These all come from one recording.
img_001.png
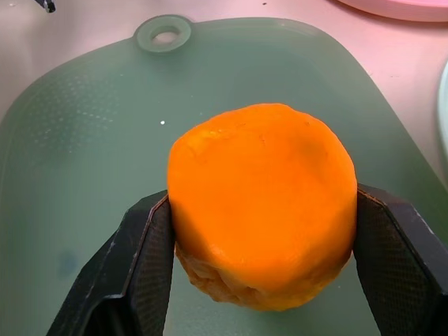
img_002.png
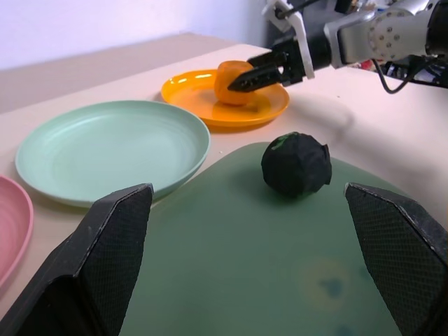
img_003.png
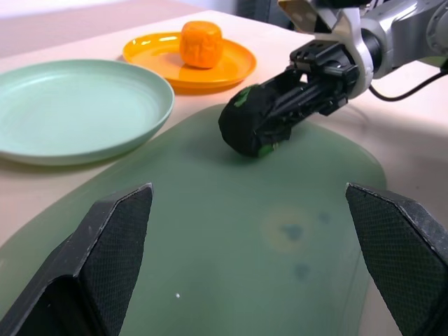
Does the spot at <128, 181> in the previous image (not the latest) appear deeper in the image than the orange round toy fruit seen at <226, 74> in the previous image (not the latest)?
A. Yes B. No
B. No
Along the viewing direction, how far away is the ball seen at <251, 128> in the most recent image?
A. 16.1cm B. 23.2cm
B. 23.2cm
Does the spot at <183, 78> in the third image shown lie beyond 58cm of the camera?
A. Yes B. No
B. No
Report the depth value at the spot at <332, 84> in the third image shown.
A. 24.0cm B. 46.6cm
A. 24.0cm
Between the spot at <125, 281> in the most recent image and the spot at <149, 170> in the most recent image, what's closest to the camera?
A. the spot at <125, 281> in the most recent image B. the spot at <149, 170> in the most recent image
A. the spot at <125, 281> in the most recent image
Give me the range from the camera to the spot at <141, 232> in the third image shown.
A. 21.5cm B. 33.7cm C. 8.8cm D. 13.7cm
C. 8.8cm
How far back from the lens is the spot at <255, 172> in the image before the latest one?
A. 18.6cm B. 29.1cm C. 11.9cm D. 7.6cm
B. 29.1cm
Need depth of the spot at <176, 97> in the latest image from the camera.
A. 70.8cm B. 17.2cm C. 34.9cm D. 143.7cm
C. 34.9cm
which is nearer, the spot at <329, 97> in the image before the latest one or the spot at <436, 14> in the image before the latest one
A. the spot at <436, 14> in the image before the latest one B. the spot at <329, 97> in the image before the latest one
A. the spot at <436, 14> in the image before the latest one
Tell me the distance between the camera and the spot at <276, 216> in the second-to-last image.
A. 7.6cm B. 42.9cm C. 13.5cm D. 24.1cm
D. 24.1cm
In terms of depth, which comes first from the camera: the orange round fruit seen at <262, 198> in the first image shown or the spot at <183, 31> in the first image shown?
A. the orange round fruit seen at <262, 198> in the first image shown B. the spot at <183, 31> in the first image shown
A. the orange round fruit seen at <262, 198> in the first image shown
